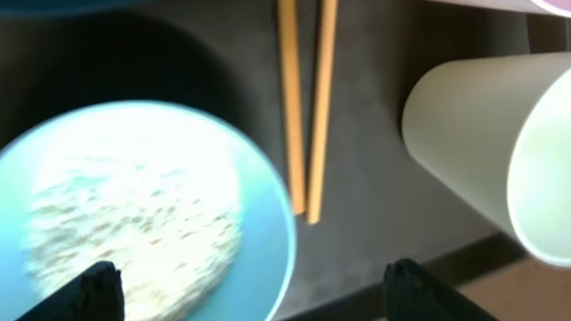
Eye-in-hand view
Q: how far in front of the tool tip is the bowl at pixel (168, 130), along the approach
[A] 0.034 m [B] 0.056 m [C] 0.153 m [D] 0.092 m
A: D
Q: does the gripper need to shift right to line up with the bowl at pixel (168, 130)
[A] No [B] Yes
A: A
